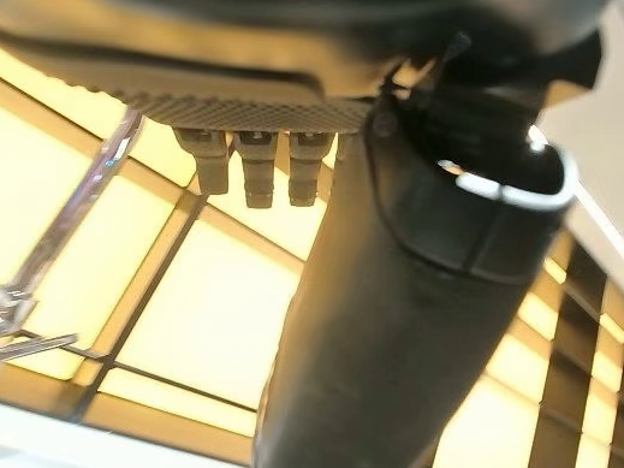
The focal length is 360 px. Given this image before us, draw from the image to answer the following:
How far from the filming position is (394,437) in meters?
0.076

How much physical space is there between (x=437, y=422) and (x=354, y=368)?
21mm

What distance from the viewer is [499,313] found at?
0.059m

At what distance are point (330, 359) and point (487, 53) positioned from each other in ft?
0.188

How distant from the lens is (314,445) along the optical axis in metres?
0.084

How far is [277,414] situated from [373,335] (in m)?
0.041

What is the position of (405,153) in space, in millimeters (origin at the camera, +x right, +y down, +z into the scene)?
(14, -12, 53)

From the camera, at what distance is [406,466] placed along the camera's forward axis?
8.3 cm

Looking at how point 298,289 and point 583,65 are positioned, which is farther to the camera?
point 298,289

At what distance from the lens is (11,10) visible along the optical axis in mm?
48

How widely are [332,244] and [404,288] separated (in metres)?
0.015

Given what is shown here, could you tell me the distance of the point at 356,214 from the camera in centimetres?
6.1

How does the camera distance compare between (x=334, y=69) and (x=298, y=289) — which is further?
(x=298, y=289)

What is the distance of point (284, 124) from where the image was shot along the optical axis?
7.6 cm

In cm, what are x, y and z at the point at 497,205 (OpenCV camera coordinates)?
(2.5, -0.4, 5.0)

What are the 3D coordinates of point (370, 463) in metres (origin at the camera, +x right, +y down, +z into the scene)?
(0.013, 0.051, 0.082)

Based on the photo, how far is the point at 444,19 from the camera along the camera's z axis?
0.047 metres

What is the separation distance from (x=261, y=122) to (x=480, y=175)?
44 millimetres

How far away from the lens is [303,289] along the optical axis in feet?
0.251

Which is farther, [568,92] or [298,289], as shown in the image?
[298,289]

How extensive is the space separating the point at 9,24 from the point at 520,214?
0.076 m
